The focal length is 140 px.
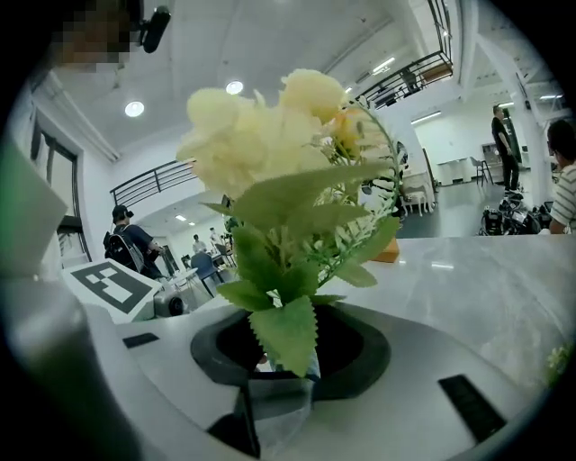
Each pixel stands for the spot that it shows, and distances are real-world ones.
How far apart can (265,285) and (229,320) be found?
0.106ft

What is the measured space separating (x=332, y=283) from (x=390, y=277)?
5.46 inches

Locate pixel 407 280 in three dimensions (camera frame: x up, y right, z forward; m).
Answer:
(-0.099, 0.238, 0.221)

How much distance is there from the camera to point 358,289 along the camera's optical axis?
0.27m

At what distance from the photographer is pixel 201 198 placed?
3648 millimetres

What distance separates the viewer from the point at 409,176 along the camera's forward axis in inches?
78.46

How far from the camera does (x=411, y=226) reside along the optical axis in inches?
70.13

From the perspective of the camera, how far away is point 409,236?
1603mm

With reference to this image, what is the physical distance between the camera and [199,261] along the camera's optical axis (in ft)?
7.54

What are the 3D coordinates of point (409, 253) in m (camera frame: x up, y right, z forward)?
(-0.056, 0.309, 0.290)

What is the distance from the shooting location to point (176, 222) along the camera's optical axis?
324.5cm

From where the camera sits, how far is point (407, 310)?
0.542ft

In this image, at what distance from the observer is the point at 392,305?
0.19m

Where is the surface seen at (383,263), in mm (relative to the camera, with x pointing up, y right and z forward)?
(-81, 240, 310)
